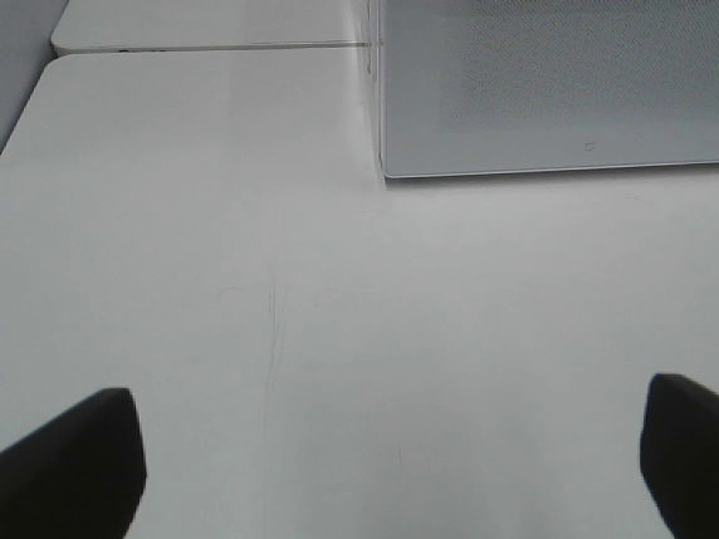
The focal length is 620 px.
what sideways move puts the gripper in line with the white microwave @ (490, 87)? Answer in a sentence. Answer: The sideways correction needed to align the end effector with the white microwave @ (490, 87) is 72 millimeters to the right.
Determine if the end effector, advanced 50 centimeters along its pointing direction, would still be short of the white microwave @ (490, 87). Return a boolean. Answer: false
